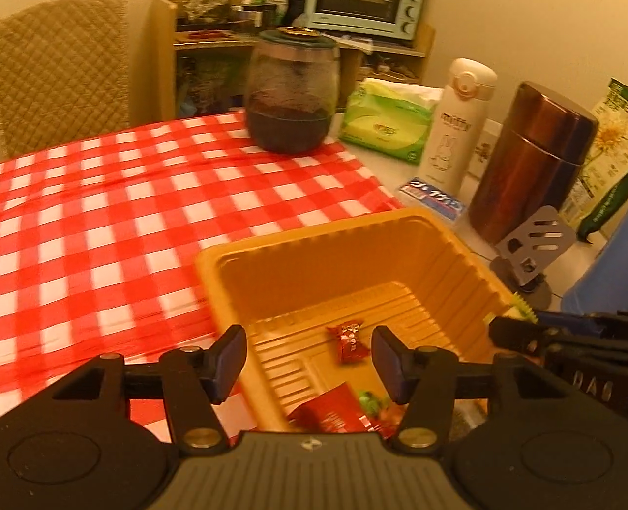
[INFO] point (x=294, y=388) depth from viewpoint (centimeters): 25
[INFO] depth to point (x=75, y=346) (centimeters): 24
[INFO] measured depth of point (x=281, y=320) (centimeters): 29
[INFO] point (x=513, y=59) distance from viewpoint (centimeters): 86
[INFO] point (x=592, y=261) camera depth (centimeters): 44
[INFO] dist point (x=121, y=259) to point (x=618, y=173) (centimeters): 64
